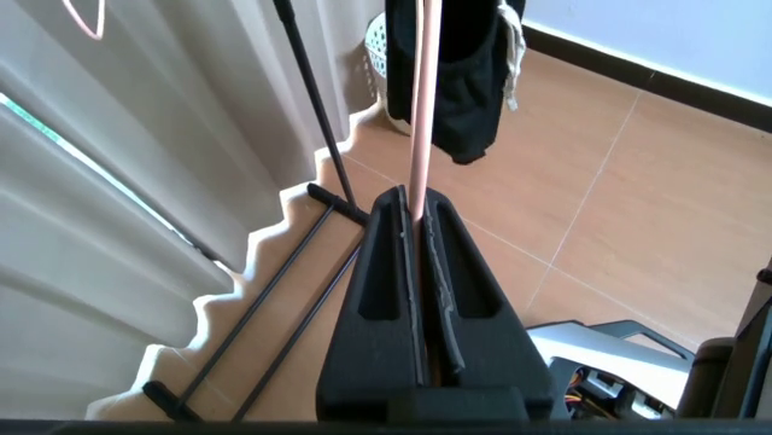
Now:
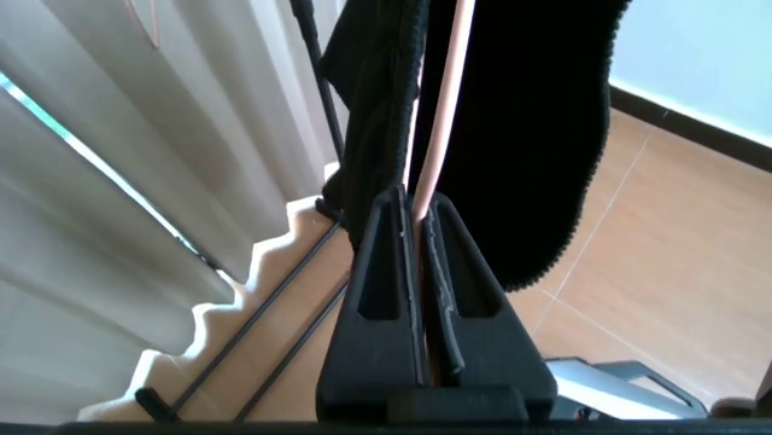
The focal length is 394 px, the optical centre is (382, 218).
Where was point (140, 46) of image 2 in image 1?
[117, 40]
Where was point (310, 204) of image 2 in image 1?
[302, 190]
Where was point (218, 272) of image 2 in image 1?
[216, 263]
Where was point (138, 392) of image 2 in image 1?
[145, 385]
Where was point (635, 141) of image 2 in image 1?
[623, 107]
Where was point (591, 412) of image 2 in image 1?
[590, 371]
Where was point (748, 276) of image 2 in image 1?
[737, 231]
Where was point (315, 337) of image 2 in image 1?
[317, 319]
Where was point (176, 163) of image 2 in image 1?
[165, 157]
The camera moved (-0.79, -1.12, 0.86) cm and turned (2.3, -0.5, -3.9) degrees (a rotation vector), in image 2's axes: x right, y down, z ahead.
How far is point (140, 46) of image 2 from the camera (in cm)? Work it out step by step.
In image 1: (117, 40)
Lens distortion: small
With the camera's turn undone = (117, 40) rotated by (-2.3, 0.5, 3.9) degrees = (138, 43)
Shift in y = 43 - 46 = -3 px, too small to triangulate
Depth ≈ 64.4 cm
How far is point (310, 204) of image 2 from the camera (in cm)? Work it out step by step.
In image 1: (302, 190)
Lens distortion: small
With the camera's turn undone = (302, 190) rotated by (-2.3, 0.5, 3.9) degrees = (307, 201)
Shift in x = 307 - 310 = -3 px, too small to triangulate
Depth ≈ 136.3 cm
